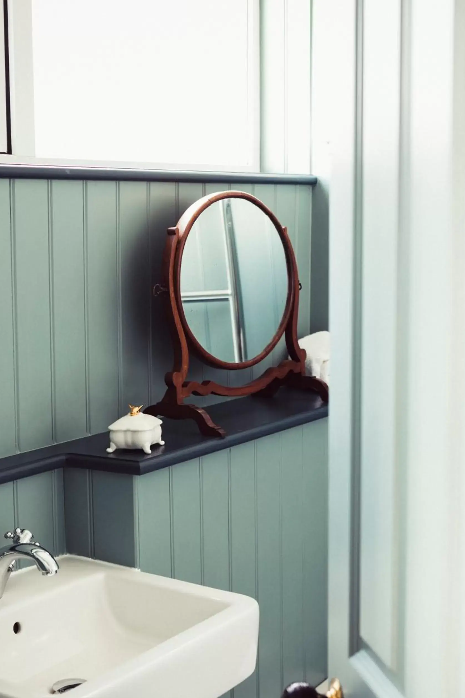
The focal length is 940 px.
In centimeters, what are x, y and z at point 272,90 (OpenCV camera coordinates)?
(12, -81, 295)

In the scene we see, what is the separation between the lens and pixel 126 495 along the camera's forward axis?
1938 mm

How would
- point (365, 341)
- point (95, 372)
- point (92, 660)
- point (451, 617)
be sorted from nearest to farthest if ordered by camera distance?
point (451, 617) < point (365, 341) < point (92, 660) < point (95, 372)

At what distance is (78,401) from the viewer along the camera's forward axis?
7.02 ft

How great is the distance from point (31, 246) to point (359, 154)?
1.27m

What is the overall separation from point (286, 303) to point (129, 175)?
62 centimetres

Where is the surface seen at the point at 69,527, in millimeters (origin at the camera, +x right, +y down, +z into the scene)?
(-357, 390, 2037)

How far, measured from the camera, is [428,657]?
2.35 feet

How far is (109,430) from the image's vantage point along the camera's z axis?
2096 mm

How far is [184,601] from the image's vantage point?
181cm

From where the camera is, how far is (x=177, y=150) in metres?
2.74

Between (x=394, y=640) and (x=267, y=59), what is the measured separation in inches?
95.9

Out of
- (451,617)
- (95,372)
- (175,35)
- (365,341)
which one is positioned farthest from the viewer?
(175,35)

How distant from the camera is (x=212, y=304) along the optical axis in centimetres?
237

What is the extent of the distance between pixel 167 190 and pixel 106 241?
252mm

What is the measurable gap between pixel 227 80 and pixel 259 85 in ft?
0.40

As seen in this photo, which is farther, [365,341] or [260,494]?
[260,494]

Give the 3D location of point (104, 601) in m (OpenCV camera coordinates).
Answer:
(-0.26, 0.52, 1.91)

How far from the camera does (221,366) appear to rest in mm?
2371

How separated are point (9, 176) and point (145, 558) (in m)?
0.84

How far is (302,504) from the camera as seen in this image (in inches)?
96.1

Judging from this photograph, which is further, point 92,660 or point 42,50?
point 42,50

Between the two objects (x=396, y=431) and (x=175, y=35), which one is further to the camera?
(x=175, y=35)
